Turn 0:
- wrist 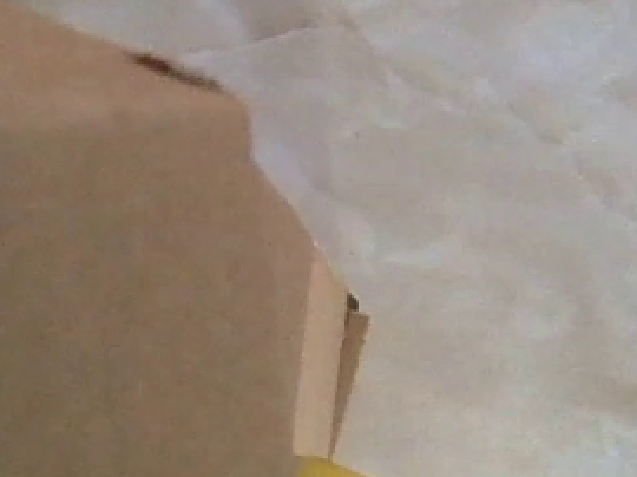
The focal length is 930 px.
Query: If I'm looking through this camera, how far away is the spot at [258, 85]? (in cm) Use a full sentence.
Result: Measured from the camera, the spot at [258, 85] is 27.0 centimetres away.
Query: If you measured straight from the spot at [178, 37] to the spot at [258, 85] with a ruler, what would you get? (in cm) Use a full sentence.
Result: The vector from the spot at [178, 37] to the spot at [258, 85] has a length of 3.0 centimetres.
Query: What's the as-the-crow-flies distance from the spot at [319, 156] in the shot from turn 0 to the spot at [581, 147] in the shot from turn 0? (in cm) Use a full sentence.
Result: The direct distance between the spot at [319, 156] in the shot from turn 0 and the spot at [581, 147] in the shot from turn 0 works out to 7.3 centimetres.
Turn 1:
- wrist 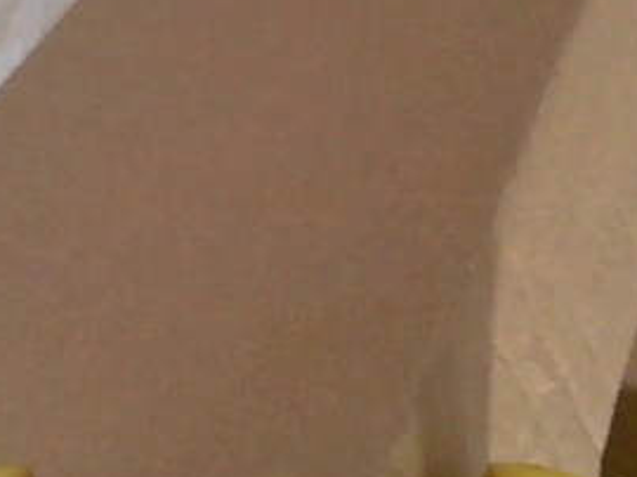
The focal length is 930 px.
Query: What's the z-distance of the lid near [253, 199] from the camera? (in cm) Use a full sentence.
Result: The distance between the camera and the lid near [253, 199] comes out to 12.7 centimetres.
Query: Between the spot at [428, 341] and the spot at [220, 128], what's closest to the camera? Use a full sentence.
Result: Of the spot at [428, 341] and the spot at [220, 128], nearest the camera position is the spot at [428, 341].
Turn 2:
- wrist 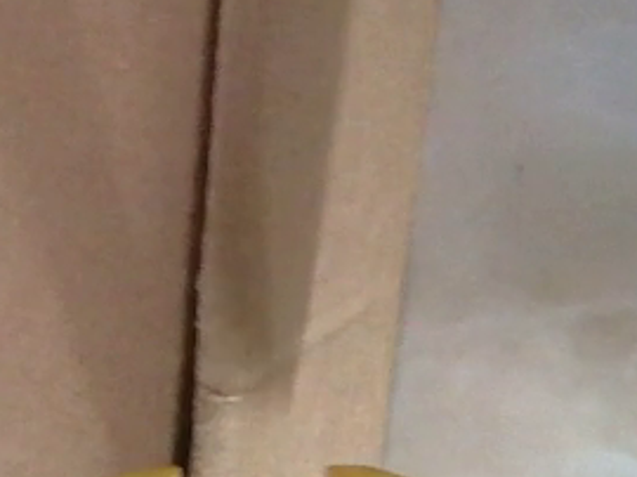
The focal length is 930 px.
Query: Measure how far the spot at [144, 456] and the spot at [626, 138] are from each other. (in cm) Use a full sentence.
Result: Going straight from the spot at [144, 456] to the spot at [626, 138] covers 6.9 centimetres.
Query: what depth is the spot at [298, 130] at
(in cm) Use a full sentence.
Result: The estimated depth of the spot at [298, 130] from the camera is 9.4 centimetres.
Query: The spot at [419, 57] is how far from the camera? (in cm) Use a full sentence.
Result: From the viewpoint of this photo, the spot at [419, 57] is 12.2 centimetres away.
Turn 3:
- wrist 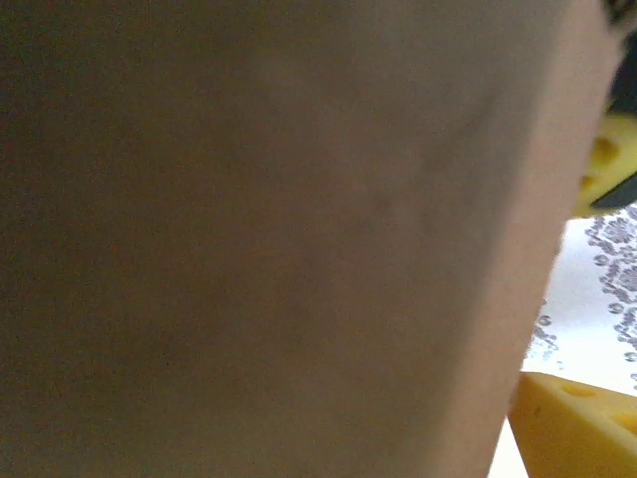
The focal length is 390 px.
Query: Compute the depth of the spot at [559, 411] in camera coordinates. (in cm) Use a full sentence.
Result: Measured from the camera, the spot at [559, 411] is 7.5 centimetres away.
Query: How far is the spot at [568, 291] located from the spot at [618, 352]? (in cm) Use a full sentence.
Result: The segment joining the spot at [568, 291] and the spot at [618, 352] has a length of 9.0 centimetres.
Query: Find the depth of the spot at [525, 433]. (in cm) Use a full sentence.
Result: The spot at [525, 433] appears at a camera distance of 8.8 centimetres.
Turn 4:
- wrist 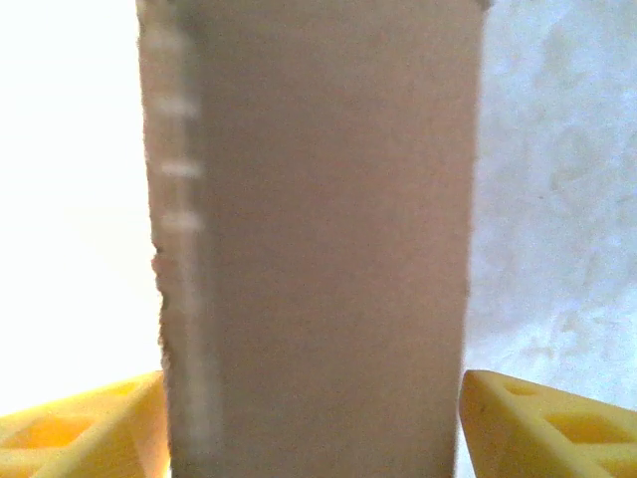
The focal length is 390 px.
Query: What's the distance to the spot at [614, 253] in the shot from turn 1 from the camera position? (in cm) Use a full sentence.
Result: The distance from the camera to the spot at [614, 253] in the shot from turn 1 is 13.3 centimetres.
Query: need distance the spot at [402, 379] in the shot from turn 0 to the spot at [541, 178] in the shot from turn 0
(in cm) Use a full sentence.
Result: Measured point to point, the spot at [402, 379] in the shot from turn 0 and the spot at [541, 178] in the shot from turn 0 are 6.8 centimetres apart.
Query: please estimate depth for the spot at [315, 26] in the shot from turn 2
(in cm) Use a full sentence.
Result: The distance from the camera to the spot at [315, 26] in the shot from turn 2 is 9.4 centimetres.
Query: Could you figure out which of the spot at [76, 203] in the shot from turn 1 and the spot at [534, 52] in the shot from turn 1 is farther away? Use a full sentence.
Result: As for the spot at [76, 203] in the shot from turn 1 and the spot at [534, 52] in the shot from turn 1, the farther away is the spot at [76, 203] in the shot from turn 1.
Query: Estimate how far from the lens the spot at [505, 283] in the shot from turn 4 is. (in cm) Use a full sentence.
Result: The spot at [505, 283] in the shot from turn 4 appears at a camera distance of 22.7 centimetres.
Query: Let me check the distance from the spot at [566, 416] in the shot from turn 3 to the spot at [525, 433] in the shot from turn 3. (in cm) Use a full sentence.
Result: The segment joining the spot at [566, 416] in the shot from turn 3 and the spot at [525, 433] in the shot from turn 3 has a length of 1.7 centimetres.
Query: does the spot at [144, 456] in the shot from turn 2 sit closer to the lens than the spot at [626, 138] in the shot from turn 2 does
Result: yes
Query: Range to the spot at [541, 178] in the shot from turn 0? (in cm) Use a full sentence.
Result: By my estimate, the spot at [541, 178] in the shot from turn 0 is 25.9 centimetres from the camera.
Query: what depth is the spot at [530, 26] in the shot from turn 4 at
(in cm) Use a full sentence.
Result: The distance between the lens and the spot at [530, 26] in the shot from turn 4 is 20.4 centimetres.
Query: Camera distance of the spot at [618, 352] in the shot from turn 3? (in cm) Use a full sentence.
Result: The spot at [618, 352] in the shot from turn 3 has a depth from the camera of 46.9 centimetres.
